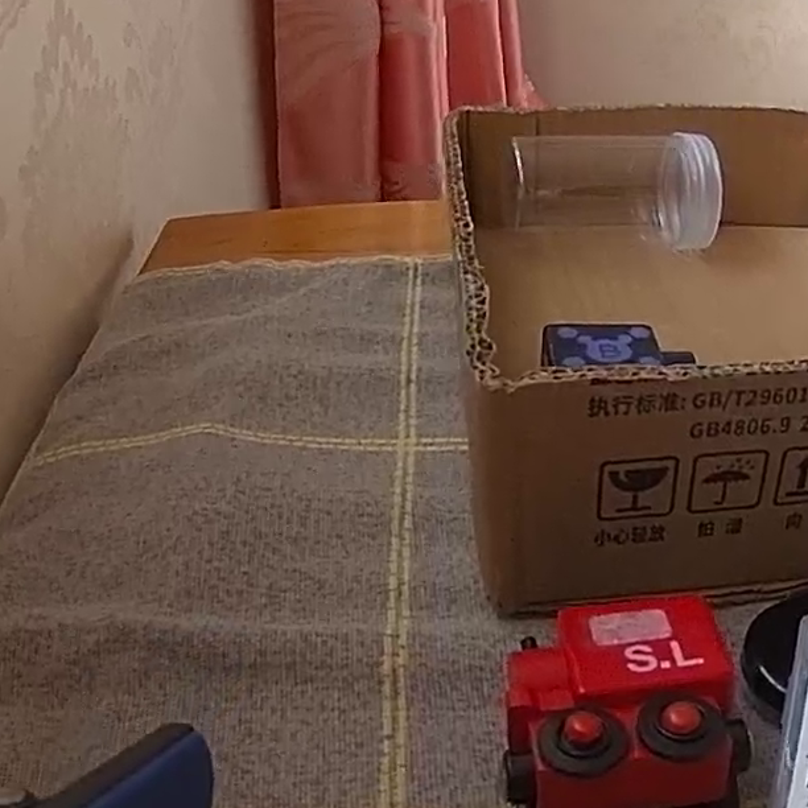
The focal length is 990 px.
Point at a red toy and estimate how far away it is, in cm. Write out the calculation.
Location: (622, 720)
Endpoints: (507, 720), (733, 715)
Size in pixels = √((733 - 507)² + (720 - 715)²) = 226 px
Real size ≈ 4.7 cm
Depth = focal length × real size / size in pixels = 990 × 4.7 / 226 = 20.6 cm
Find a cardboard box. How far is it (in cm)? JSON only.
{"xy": [791, 457], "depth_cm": 24.8}
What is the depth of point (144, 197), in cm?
51.5
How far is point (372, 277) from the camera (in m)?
0.422
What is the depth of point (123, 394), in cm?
35.4
